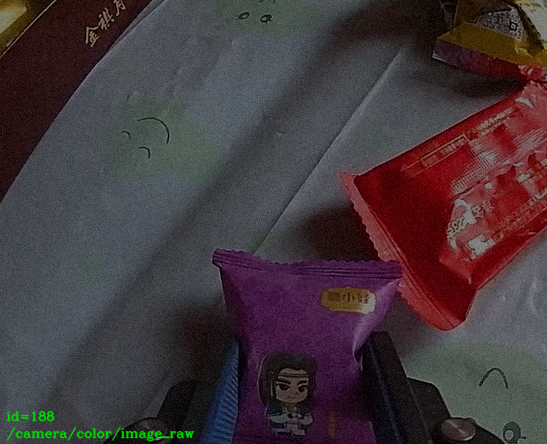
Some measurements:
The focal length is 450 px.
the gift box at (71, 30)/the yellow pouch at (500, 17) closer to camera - the yellow pouch
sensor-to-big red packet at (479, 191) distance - 135 mm
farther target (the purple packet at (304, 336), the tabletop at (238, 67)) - the tabletop
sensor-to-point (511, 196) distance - 133 mm
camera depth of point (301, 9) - 227 mm
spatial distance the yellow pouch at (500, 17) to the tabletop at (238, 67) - 125 mm
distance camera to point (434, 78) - 182 mm
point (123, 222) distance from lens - 181 mm
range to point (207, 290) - 156 mm
